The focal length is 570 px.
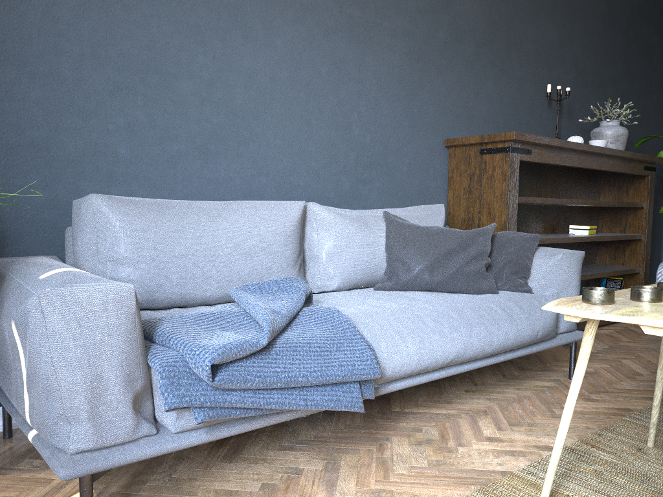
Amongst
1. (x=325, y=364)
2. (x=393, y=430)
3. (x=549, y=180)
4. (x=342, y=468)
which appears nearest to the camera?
(x=325, y=364)

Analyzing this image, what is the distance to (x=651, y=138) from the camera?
15.0 ft

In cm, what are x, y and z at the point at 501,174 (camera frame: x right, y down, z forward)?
(90, -44, 303)

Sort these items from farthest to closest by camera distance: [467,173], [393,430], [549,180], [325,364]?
1. [549,180]
2. [467,173]
3. [393,430]
4. [325,364]

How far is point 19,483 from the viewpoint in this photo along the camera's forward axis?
1566 millimetres

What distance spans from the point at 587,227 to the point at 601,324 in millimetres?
657

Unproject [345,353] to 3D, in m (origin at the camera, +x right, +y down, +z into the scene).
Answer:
(0.04, 0.27, 1.60)

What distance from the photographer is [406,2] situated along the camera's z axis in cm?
302

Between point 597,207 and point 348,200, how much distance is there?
99.2 inches

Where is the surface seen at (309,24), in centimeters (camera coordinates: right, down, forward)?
(-10, -107, 263)

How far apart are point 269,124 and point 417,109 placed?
98 centimetres

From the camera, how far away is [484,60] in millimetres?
3475

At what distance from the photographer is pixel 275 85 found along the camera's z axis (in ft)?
8.32

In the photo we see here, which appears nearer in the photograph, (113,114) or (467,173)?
(113,114)

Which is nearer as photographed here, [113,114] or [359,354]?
[359,354]

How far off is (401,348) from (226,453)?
2.07ft

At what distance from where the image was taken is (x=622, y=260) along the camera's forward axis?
4.33 m

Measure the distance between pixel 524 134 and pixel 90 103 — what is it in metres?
2.08

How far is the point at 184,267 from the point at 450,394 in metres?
1.22

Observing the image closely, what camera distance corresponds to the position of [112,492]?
1527 mm

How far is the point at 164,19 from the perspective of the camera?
7.20 ft

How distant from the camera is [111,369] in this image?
1.25m

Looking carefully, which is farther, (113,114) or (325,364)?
(113,114)
